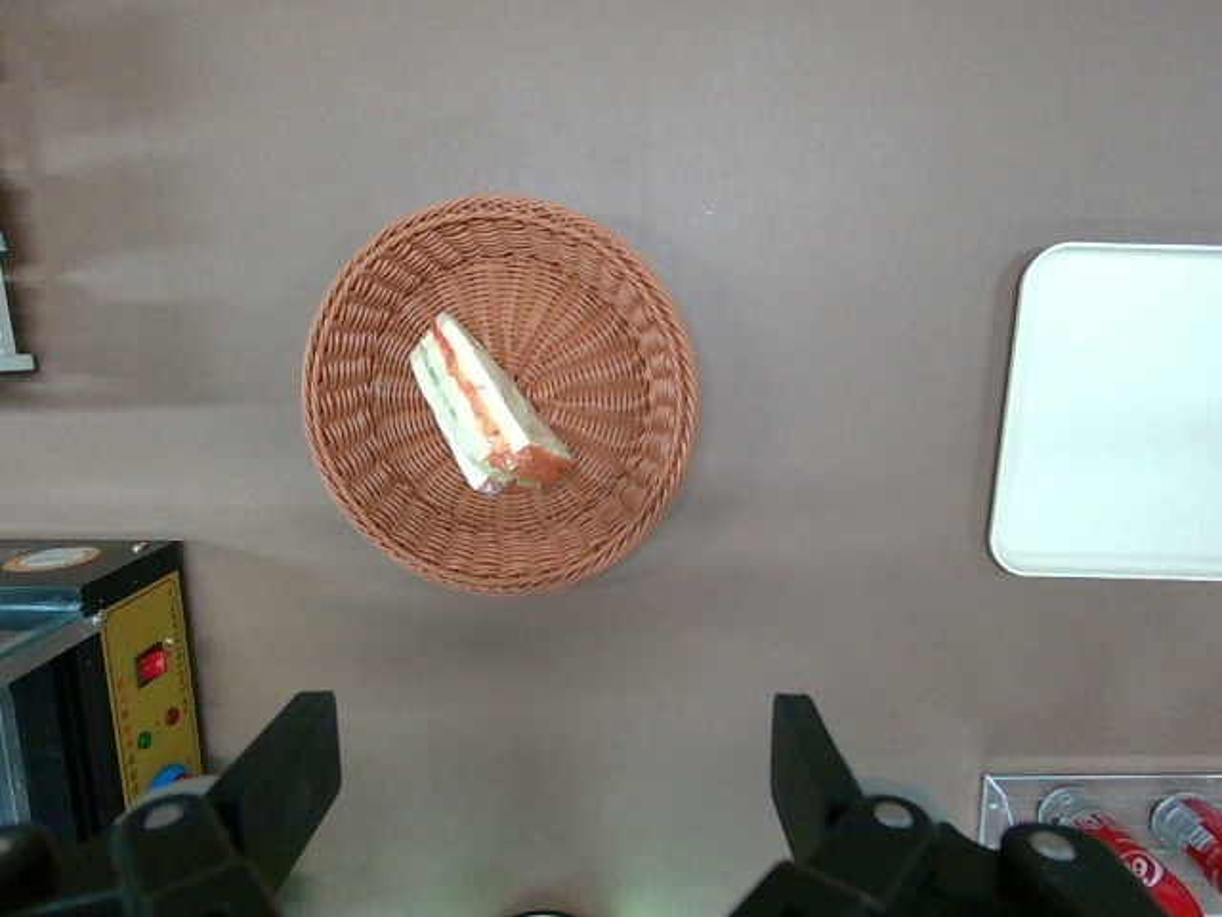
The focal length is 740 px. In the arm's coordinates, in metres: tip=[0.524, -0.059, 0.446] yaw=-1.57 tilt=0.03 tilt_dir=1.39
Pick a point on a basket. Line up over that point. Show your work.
Basket: at (631, 383)
Where the gripper would land: (614, 447)
Error right in the picture ~ 0.013 m
Error up in the picture ~ 0.051 m
Picture right, in the arm's axes = (cos(yaw), sin(yaw)) = (cos(-1.57), sin(-1.57)) = (0.001, -1.000)
Picture up, in the arm's axes = (-sin(yaw), cos(yaw)) = (1.000, 0.001)
Move = error right * picture right + error up * picture up = 0.013 * (0.001, -1.000) + 0.051 * (1.000, 0.001) = (0.051, -0.013) m
Goal = tip + move = (0.524, -0.059) + (0.051, -0.013) = (0.575, -0.072) m
Length of the move = sqrt(0.051**2 + (-0.013)**2) = 0.053 m
Lined up to begin with (within 0.02 m)? 0.053 >= 0.02, so no
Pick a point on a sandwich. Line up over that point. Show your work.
Sandwich: at (485, 405)
Where the gripper would land: (614, 447)
Error right in the picture ~ -0.084 m
Error up in the picture ~ 0.040 m
Picture right, in the arm's axes = (cos(yaw), sin(yaw)) = (cos(-1.57), sin(-1.57)) = (0.001, -1.000)
Picture up, in the arm's axes = (-sin(yaw), cos(yaw)) = (1.000, 0.001)
Move = error right * picture right + error up * picture up = -0.084 * (0.001, -1.000) + 0.040 * (1.000, 0.001) = (0.040, 0.084) m
Goal = tip + move = (0.524, -0.059) + (0.040, 0.084) = (0.564, 0.025) m
Length of the move = sqrt(0.040**2 + 0.084**2) = 0.093 m
Lined up to begin with (within 0.02 m)? 0.093 >= 0.02, so no
